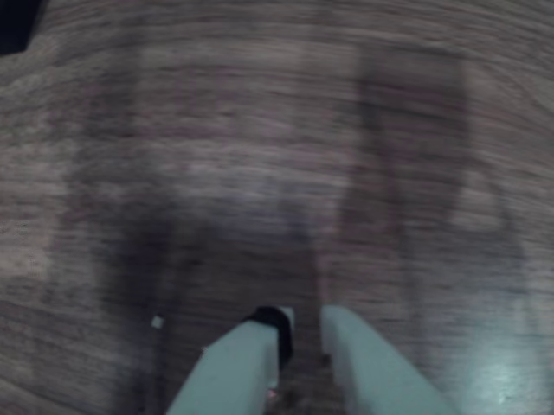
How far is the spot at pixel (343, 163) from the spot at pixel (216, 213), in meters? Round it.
Approx. 0.04 m.
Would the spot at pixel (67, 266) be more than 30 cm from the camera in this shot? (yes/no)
No.
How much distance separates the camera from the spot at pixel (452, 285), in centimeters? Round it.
Approx. 11 cm.
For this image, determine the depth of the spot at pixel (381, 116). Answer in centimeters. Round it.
Approx. 13 cm.
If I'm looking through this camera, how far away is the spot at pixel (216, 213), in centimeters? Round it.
Approx. 13 cm.
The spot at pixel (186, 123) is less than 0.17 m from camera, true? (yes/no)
Yes.
